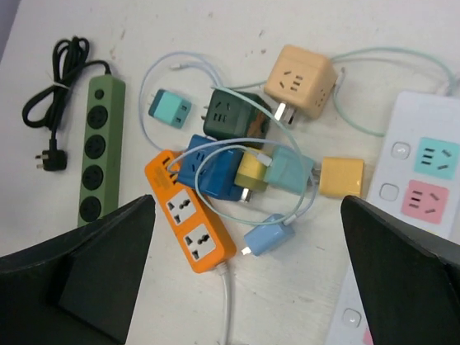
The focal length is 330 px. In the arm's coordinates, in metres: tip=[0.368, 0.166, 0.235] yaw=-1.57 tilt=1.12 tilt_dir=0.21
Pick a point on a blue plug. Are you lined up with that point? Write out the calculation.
Blue plug: pixel (217, 176)
Where the gripper would land, going straight down: (331, 218)
Gap right in the picture ≈ -0.109 m
Gap up in the picture ≈ 0.045 m
Picture right, in the arm's axes = (cos(yaw), sin(yaw)) = (cos(-1.57), sin(-1.57)) = (0.001, -1.000)
Picture up, in the arm's axes = (-sin(yaw), cos(yaw)) = (1.000, 0.001)
Move = gap right · picture right + gap up · picture up = -0.109 · (0.001, -1.000) + 0.045 · (1.000, 0.001) = (0.045, 0.109) m
New position = tip + move = (0.368, 0.166) + (0.045, 0.109) = (0.413, 0.275) m
Distance to move = √(0.045² + 0.109²) = 0.118 m
Lined up (within 0.02 m)? 0.118 ≥ 0.02, so no
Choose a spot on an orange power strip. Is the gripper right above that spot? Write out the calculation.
Orange power strip: pixel (206, 242)
Where the gripper would land, going straight down: (331, 218)
Gap right in the picture ≈ -0.138 m
Gap up in the picture ≈ -0.026 m
Picture right, in the arm's axes = (cos(yaw), sin(yaw)) = (cos(-1.57), sin(-1.57)) = (0.001, -1.000)
Picture up, in the arm's axes = (-sin(yaw), cos(yaw)) = (1.000, 0.001)
Move = gap right · picture right + gap up · picture up = -0.138 · (0.001, -1.000) + (-0.026) · (1.000, 0.001) = (-0.026, 0.138) m
New position = tip + move = (0.368, 0.166) + (-0.026, 0.138) = (0.342, 0.304) m
Distance to move = √((-0.026)² + 0.138²) = 0.140 m
Lined up (within 0.02 m)? 0.140 ≥ 0.02, so no
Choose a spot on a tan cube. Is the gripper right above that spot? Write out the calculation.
Tan cube: pixel (303, 76)
Where the gripper would land, going straight down: (331, 218)
Gap right in the picture ≈ -0.011 m
Gap up in the picture ≈ 0.142 m
Picture right, in the arm's axes = (cos(yaw), sin(yaw)) = (cos(-1.57), sin(-1.57)) = (0.001, -1.000)
Picture up, in the arm's axes = (-sin(yaw), cos(yaw)) = (1.000, 0.001)
Move = gap right · picture right + gap up · picture up = -0.011 · (0.001, -1.000) + 0.142 · (1.000, 0.001) = (0.142, 0.011) m
New position = tip + move = (0.368, 0.166) + (0.142, 0.011) = (0.510, 0.177) m
Distance to move = √(0.142² + 0.011²) = 0.142 m
Lined up (within 0.02 m)? 0.142 ≥ 0.02, so no
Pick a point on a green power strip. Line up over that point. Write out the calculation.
Green power strip: pixel (105, 106)
Where the gripper would land, going straight down: (331, 218)
Gap right in the picture ≈ -0.310 m
Gap up in the picture ≈ 0.165 m
Picture right, in the arm's axes = (cos(yaw), sin(yaw)) = (cos(-1.57), sin(-1.57)) = (0.001, -1.000)
Picture up, in the arm's axes = (-sin(yaw), cos(yaw)) = (1.000, 0.001)
Move = gap right · picture right + gap up · picture up = -0.310 · (0.001, -1.000) + 0.165 · (1.000, 0.001) = (0.165, 0.310) m
New position = tip + move = (0.368, 0.166) + (0.165, 0.310) = (0.533, 0.476) m
Distance to move = √(0.165² + 0.310²) = 0.351 m
Lined up before the move (within 0.02 m)? 0.351 ≥ 0.02, so no
